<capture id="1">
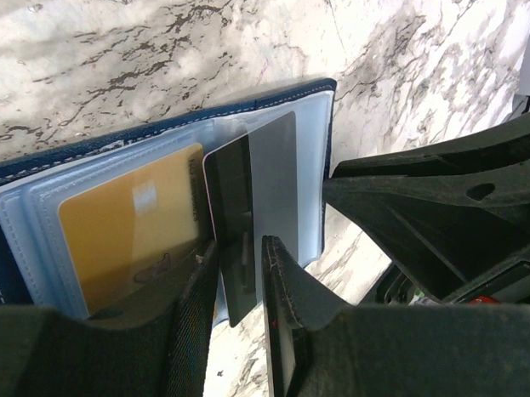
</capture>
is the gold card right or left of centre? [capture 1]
left
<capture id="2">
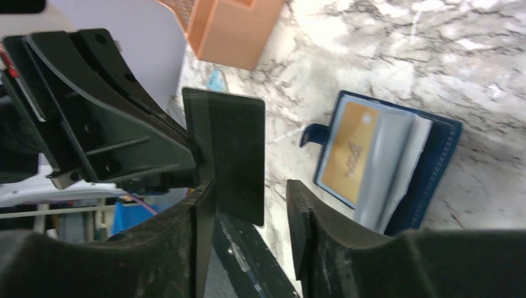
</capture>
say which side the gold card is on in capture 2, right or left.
right
